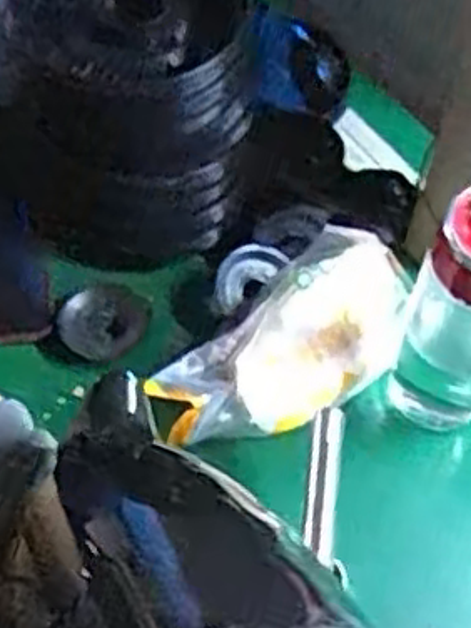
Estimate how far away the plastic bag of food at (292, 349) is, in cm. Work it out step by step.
Edge pixels: (168, 442), (393, 252)
Real size ≈ 18.8 cm
Apparent size = √((393 − 168)² + (442 − 252)²) = 294 px
Focal length ≈ 1040 px
Distance from the camera = focal length × real size ÷ apparent size = 1040 × 18.8 ÷ 294 = 66.5 cm
